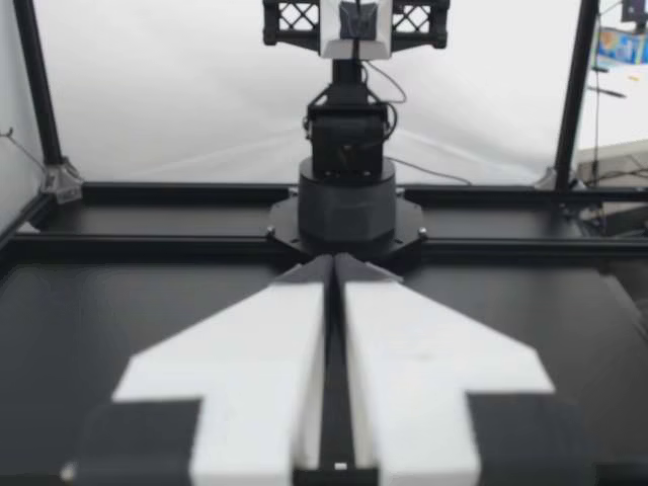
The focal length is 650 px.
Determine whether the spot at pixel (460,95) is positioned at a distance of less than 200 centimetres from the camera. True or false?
true
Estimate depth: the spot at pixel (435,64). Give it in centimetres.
around 93.3 centimetres
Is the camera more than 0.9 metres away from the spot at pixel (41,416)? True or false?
false
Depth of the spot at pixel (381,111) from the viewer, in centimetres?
around 60.6 centimetres
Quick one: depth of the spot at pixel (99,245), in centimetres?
around 76.7 centimetres
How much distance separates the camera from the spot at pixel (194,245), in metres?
around 0.769 metres
